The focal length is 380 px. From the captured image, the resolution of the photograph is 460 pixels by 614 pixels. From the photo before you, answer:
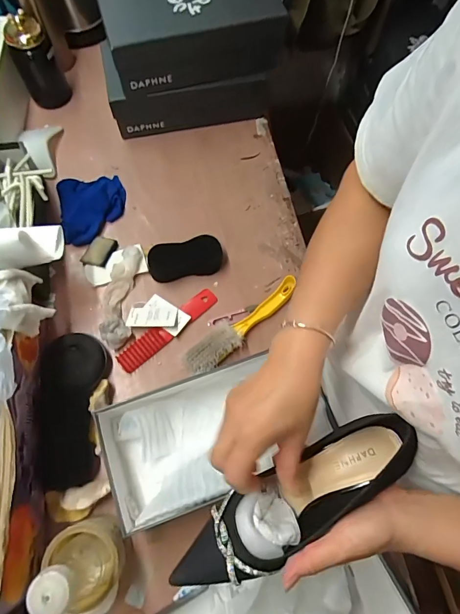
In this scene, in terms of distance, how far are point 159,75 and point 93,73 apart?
10.72 inches

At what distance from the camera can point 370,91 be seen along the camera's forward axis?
1183 mm

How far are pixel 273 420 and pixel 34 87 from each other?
2.586 ft

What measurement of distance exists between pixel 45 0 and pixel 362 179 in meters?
0.74

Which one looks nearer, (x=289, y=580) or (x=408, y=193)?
(x=408, y=193)

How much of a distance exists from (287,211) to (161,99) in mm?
307

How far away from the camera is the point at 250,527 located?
1.152 feet

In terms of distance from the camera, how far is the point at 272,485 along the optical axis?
0.39 meters

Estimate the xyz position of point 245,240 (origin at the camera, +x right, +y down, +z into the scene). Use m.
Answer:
(0.029, -0.121, 0.695)

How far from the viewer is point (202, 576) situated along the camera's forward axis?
0.35 m

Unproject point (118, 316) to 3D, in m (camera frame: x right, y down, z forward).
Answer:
(-0.183, 0.016, 0.623)

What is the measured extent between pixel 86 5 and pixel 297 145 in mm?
723

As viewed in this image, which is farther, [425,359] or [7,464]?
[7,464]

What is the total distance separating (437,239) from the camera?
247 millimetres

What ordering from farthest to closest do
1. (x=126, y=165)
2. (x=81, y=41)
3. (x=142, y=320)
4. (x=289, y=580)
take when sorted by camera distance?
(x=81, y=41), (x=126, y=165), (x=142, y=320), (x=289, y=580)

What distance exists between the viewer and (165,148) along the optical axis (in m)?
0.76

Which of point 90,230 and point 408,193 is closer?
point 408,193

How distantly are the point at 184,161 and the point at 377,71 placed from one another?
75.3 cm

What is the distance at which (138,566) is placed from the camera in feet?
1.68

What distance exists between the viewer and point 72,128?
0.75 m

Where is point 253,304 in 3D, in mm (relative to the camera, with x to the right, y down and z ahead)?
(40, -5, 646)

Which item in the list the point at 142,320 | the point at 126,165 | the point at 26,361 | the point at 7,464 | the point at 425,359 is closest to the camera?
the point at 425,359

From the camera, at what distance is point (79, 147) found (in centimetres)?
73.4
